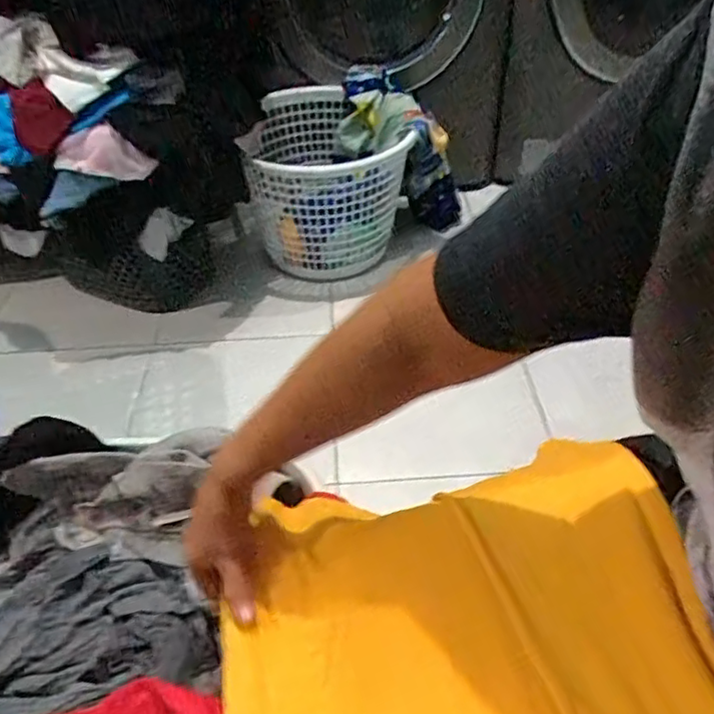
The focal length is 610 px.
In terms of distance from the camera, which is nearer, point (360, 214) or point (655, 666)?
point (655, 666)

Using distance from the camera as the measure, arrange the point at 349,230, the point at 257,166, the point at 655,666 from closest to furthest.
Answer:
the point at 655,666
the point at 257,166
the point at 349,230

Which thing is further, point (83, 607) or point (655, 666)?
point (83, 607)

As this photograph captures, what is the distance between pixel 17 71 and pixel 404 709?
1.08m

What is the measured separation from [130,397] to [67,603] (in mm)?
724

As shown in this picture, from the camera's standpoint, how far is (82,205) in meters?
1.10

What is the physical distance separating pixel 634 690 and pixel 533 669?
0.06 metres

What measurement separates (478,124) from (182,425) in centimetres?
106.1

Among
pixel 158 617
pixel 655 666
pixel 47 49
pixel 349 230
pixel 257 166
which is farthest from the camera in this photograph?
pixel 349 230

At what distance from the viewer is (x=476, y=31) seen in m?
1.49

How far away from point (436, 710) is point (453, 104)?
1.43 meters

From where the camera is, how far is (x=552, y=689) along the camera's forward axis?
0.38 meters

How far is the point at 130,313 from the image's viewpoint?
4.637ft

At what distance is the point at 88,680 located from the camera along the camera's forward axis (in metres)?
0.54

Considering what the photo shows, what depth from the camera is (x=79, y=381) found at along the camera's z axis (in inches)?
49.20

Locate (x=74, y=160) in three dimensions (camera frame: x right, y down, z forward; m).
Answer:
(-0.483, -0.336, 1.049)

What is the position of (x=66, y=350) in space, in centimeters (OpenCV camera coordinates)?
(-61.9, -1.3, 131.1)

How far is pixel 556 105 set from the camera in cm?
170.0

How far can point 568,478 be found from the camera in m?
0.46

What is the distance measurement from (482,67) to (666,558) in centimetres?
141.4

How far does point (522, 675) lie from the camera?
0.39 meters

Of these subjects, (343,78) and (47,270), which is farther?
(343,78)

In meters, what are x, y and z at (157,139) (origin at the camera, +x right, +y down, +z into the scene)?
(-0.346, -0.377, 1.062)
